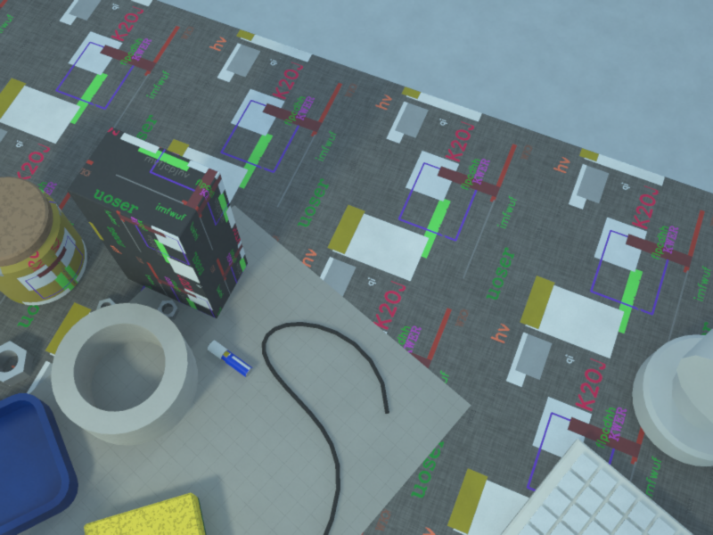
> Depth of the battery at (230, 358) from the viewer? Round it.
It's 27 inches away.
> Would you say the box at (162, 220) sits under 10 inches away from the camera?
no
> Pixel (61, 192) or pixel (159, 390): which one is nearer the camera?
Closer: pixel (159, 390)
